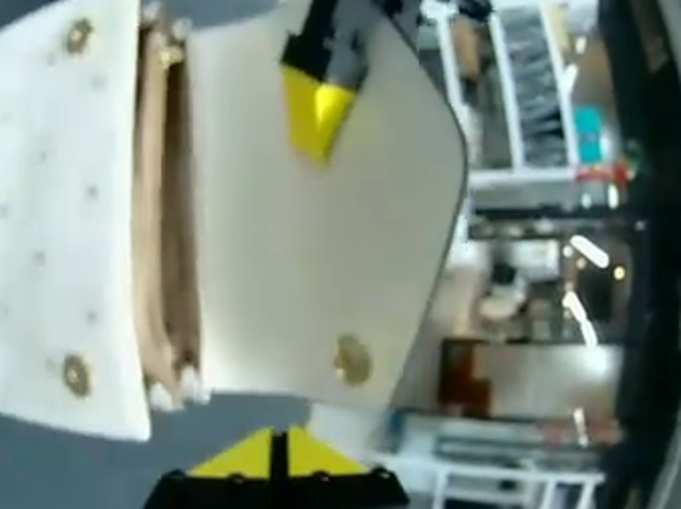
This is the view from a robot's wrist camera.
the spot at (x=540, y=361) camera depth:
364 centimeters
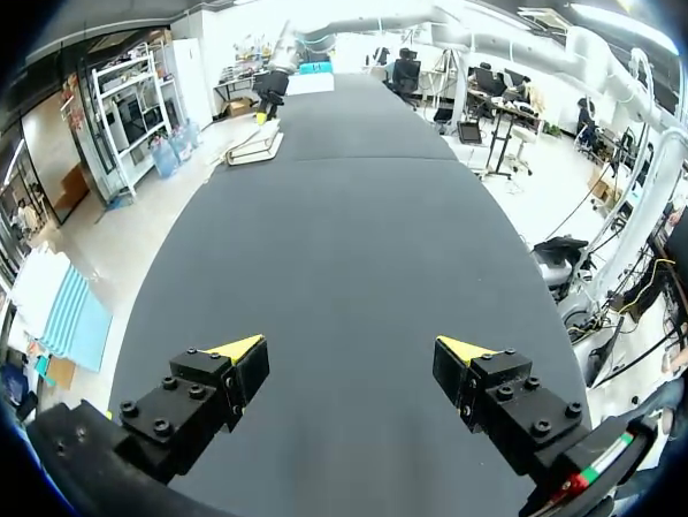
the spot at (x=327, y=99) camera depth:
109 centimeters
